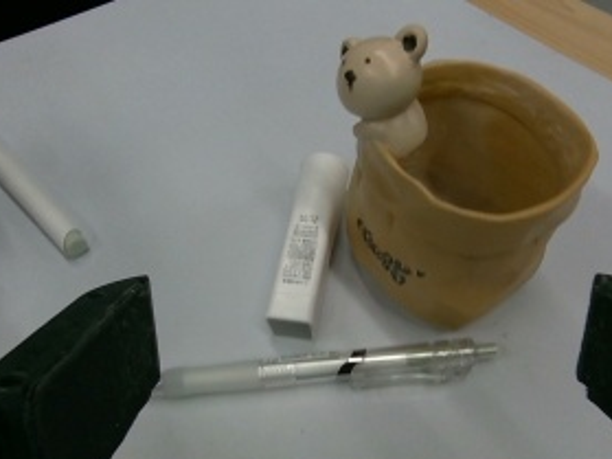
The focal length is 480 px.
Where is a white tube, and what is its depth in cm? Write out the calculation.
Pixel: (306, 244)
Endpoints: (286, 239), (331, 250)
Size in the image = sqrt((331 - 286)^2 + (250 - 239)^2) = 46 px
Actual size: about 2.0 cm
Depth = focal length * actual size / size in the image = 480 * 2.0 / 46 = 20.9 cm
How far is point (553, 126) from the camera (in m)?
0.17
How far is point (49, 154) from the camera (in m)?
0.28
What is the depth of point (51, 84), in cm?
31.6
